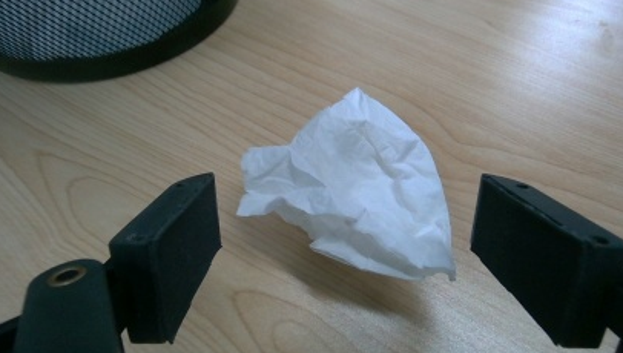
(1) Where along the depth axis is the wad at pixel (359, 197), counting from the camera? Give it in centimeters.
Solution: 11.7
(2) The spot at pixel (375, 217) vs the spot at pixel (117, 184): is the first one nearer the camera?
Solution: Yep
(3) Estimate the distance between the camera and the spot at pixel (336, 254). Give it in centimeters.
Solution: 11.1
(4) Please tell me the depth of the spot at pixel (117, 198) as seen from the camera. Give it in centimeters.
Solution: 15.3
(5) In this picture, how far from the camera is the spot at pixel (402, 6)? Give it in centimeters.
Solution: 23.2
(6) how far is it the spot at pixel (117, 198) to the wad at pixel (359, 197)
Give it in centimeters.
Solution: 11.2
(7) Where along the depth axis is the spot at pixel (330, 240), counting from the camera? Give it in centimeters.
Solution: 11.3
